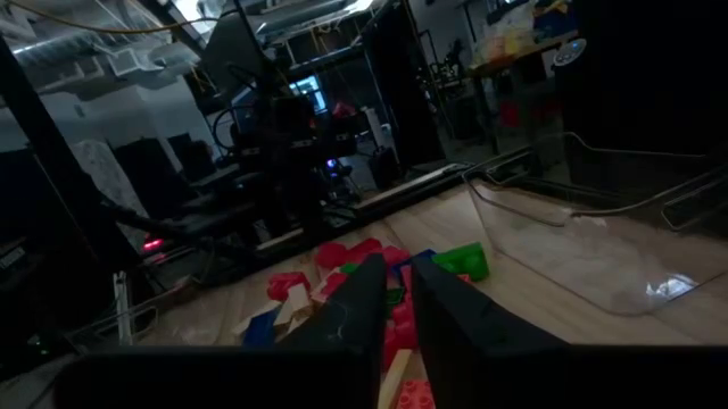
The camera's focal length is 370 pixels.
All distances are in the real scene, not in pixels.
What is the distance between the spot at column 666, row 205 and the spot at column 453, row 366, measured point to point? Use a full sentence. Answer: Measured in 3D, the distance from the spot at column 666, row 205 to the spot at column 453, row 366 is 456mm.
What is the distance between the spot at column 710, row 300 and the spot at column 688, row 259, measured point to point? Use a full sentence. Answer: Measured in 3D, the distance from the spot at column 710, row 300 to the spot at column 688, row 259 is 60mm.
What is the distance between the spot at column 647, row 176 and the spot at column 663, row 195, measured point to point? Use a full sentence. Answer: Measured in 3D, the distance from the spot at column 647, row 176 to the spot at column 663, row 195 is 28mm.
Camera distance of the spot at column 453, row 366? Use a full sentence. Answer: The spot at column 453, row 366 appears at a camera distance of 71mm.
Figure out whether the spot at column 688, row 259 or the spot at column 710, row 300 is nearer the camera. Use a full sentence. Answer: The nearer to the camera, of the spot at column 710, row 300 and the spot at column 688, row 259, is the spot at column 710, row 300.
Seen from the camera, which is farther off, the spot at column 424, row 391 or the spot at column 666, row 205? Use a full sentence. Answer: Between the spot at column 424, row 391 and the spot at column 666, row 205, the object deeper in the scene is the spot at column 666, row 205.
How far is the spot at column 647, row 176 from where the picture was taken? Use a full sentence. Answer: The distance between the lens and the spot at column 647, row 176 is 419mm.
